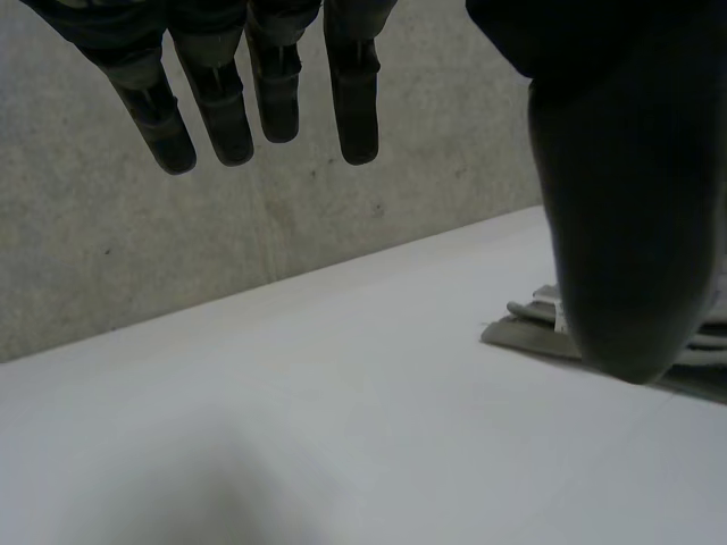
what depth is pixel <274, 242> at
68.5 centimeters
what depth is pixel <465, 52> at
84.7 centimeters
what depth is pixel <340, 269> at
71.2 centimeters
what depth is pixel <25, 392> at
43.4 centimeters
